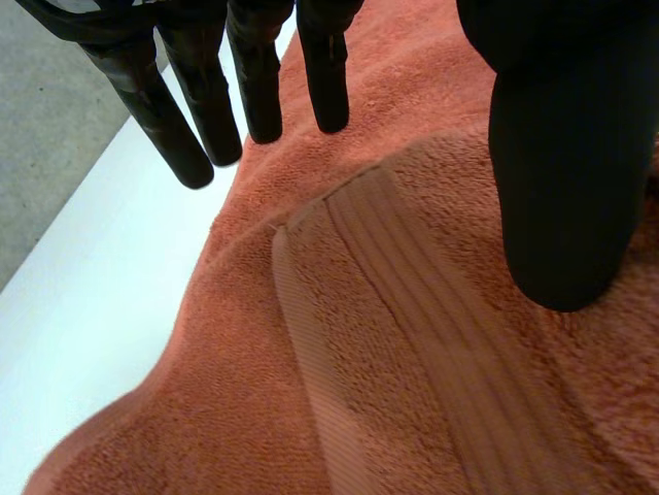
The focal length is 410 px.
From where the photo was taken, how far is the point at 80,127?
19.49 inches

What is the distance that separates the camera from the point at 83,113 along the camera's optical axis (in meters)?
0.494

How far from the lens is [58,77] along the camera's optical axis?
1.536ft

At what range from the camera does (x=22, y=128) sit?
45.3 centimetres

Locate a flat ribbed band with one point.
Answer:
(412, 331)

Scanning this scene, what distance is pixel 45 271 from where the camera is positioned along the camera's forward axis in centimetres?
42.5

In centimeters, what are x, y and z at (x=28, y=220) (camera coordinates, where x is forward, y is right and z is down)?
(47.2, -35.6, -3.6)

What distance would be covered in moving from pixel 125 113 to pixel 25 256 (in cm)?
21.5

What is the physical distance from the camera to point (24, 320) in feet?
1.303

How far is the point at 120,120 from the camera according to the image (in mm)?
526

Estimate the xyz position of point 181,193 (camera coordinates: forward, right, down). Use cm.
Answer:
(38.1, -14.0, -5.4)

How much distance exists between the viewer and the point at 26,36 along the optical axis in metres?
0.441

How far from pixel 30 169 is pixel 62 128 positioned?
0.061m
